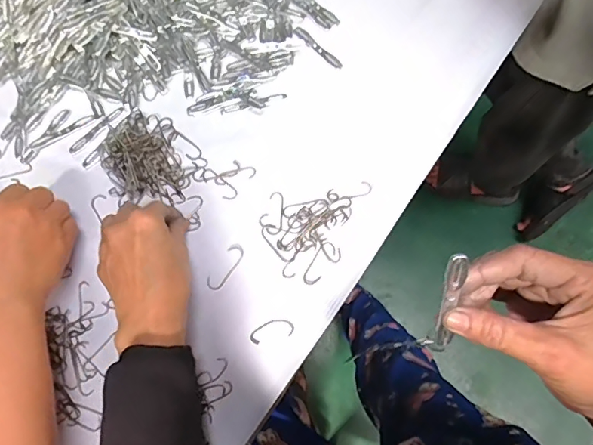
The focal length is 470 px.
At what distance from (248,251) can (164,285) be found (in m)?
0.110

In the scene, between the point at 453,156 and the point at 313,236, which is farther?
the point at 453,156

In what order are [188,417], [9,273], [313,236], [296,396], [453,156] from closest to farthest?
[188,417]
[9,273]
[313,236]
[296,396]
[453,156]

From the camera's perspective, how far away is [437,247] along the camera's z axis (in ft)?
4.012

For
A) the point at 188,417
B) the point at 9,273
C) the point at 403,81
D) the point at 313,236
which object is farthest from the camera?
the point at 403,81

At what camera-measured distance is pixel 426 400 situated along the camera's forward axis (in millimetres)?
620

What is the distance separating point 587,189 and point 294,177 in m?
0.933

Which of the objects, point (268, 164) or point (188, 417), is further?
point (268, 164)

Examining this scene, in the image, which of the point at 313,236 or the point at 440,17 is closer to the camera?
the point at 313,236

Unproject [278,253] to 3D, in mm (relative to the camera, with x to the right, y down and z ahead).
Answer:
(-17, 29, 439)

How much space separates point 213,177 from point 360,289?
2.162 feet

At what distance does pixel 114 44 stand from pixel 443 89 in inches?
13.66

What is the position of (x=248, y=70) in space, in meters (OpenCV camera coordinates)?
(-0.050, -0.159, 0.492)

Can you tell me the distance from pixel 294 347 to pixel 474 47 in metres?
0.353

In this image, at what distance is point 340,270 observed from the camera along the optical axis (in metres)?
0.430

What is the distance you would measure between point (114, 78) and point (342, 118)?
0.801ft

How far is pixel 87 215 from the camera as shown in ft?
1.481

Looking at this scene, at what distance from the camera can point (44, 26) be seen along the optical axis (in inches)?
19.35

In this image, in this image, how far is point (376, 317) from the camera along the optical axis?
0.903 metres

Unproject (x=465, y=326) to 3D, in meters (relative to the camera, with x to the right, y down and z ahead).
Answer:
(0.090, 0.055, 0.252)

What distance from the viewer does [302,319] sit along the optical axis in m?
0.417

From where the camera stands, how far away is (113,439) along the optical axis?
0.310 m

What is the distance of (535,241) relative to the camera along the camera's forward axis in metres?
1.253
